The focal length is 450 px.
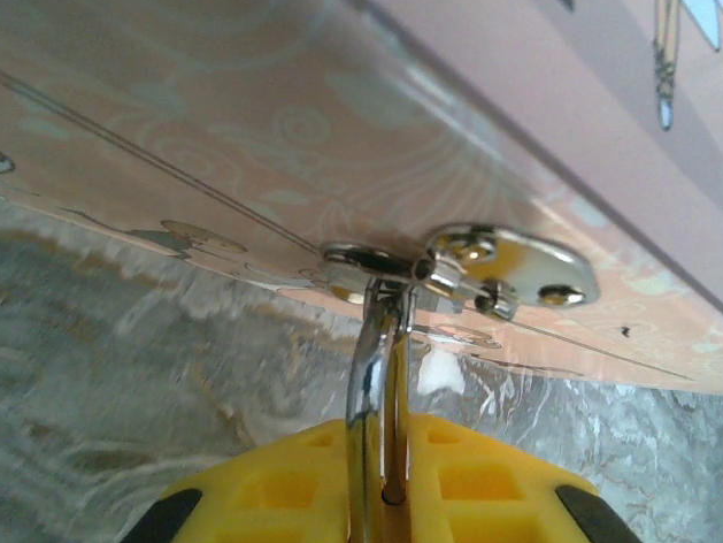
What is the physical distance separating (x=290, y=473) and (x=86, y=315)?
0.052 metres

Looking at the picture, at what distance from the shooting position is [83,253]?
89mm

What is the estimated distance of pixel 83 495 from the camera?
8.6 cm

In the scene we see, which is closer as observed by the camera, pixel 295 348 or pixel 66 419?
pixel 66 419

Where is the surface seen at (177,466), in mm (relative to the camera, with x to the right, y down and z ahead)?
(-39, 42, 96)

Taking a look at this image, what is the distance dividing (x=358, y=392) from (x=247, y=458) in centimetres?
2.2

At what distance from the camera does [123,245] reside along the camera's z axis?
9.4cm

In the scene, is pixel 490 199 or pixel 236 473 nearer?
pixel 490 199

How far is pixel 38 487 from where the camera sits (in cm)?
8.2

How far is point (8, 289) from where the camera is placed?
0.082 m

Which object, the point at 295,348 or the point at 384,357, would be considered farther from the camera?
the point at 295,348

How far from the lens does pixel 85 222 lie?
86mm

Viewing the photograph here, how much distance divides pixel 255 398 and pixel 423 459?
51mm

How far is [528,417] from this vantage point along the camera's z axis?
171 millimetres

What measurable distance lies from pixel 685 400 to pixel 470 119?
0.304 metres

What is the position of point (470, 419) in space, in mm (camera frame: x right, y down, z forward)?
(37, 50, 152)

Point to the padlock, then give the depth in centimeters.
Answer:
[367,431], 6.6 centimeters

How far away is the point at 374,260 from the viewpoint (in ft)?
0.217
